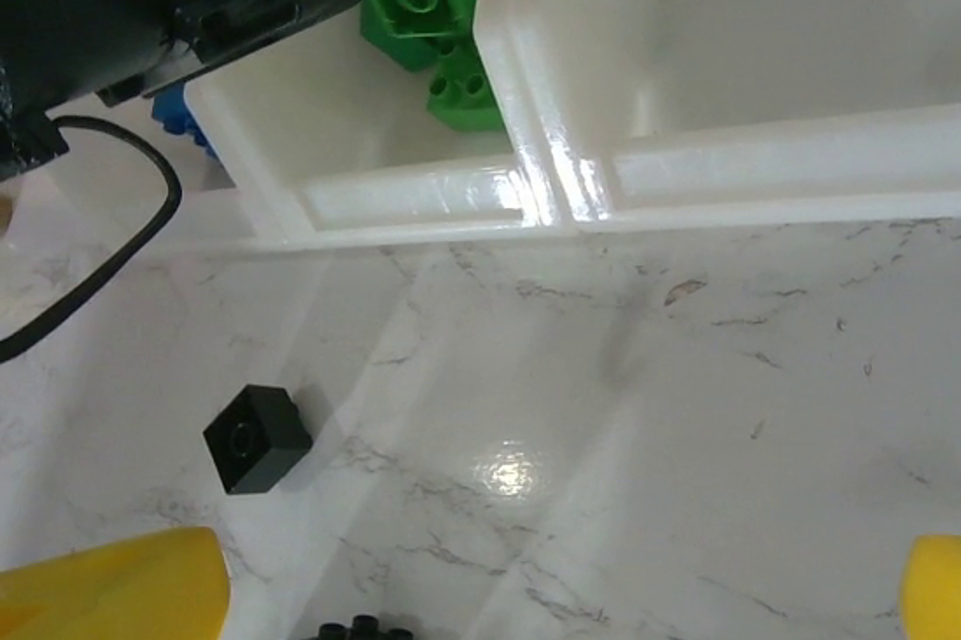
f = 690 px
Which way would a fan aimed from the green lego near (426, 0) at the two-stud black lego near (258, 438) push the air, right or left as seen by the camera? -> left
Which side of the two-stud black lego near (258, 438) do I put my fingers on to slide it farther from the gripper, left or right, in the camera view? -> right
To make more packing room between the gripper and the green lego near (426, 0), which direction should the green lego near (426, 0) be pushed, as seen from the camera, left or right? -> left
